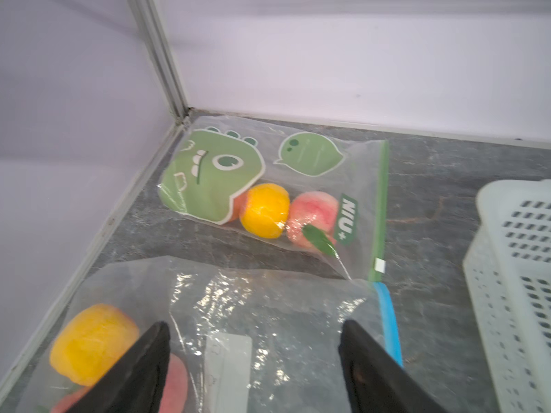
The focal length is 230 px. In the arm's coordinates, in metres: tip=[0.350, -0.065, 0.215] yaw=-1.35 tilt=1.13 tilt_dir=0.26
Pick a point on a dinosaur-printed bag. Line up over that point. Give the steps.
Dinosaur-printed bag: pixel (286, 185)
Spot straight below the gripper: (263, 371)
Error right in the picture ~ 0.041 m
Error up in the picture ~ 0.196 m
Picture right, in the arm's axes = (cos(yaw), sin(yaw)) = (cos(-1.35), sin(-1.35)) = (0.219, -0.976)
Picture up, in the arm's axes = (-sin(yaw), cos(yaw)) = (0.976, 0.219)
Move = error right * picture right + error up * picture up = 0.041 * (0.219, -0.976) + 0.196 * (0.976, 0.219) = (0.200, 0.003) m
New position = tip + move = (0.350, -0.065) + (0.200, 0.003) = (0.550, -0.062) m
Distance to move = sqrt(0.200**2 + 0.003**2) = 0.200 m
Lined up before moving (within 0.02 m)? 0.200 >= 0.02, so no
